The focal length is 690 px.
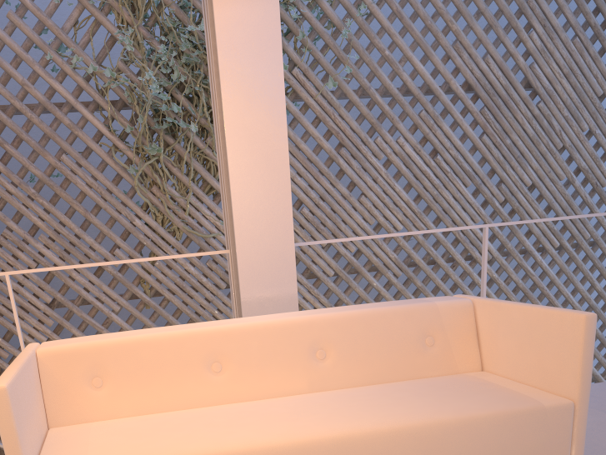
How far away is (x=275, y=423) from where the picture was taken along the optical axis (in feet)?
3.80

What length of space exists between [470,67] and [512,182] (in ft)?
1.88

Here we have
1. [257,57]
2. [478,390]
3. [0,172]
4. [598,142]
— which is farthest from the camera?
[598,142]

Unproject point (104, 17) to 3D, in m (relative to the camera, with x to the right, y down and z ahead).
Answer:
(-0.80, -0.78, 3.28)

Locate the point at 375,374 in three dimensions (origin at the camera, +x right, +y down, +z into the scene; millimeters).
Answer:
(157, 291, 1470)

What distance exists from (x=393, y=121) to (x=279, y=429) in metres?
2.76

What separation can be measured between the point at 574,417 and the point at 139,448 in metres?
0.76

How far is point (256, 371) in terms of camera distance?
4.66 feet

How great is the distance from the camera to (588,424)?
1740mm

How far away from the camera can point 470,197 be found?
3.88 meters

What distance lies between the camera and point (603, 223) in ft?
13.7

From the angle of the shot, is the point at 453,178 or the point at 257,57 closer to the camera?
the point at 257,57

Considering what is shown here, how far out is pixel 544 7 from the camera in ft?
13.2

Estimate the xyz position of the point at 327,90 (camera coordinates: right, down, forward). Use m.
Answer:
(0.10, -0.56, 3.62)

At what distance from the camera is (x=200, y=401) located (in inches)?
54.1

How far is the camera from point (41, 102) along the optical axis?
317 centimetres

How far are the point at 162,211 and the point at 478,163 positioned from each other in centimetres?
166

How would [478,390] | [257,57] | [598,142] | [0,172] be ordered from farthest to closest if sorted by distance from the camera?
1. [598,142]
2. [0,172]
3. [257,57]
4. [478,390]

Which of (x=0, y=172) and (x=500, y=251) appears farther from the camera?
(x=500, y=251)

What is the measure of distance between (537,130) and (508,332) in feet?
9.07

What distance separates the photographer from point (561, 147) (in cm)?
415

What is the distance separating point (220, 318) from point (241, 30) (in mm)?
1778
